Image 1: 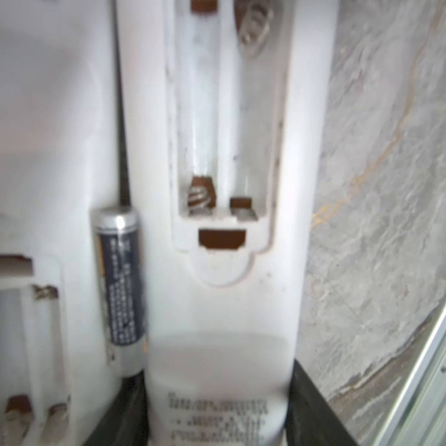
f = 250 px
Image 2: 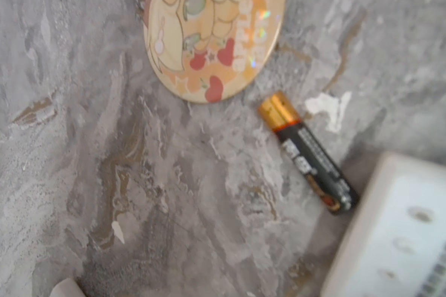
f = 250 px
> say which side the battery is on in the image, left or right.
right
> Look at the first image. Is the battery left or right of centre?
left
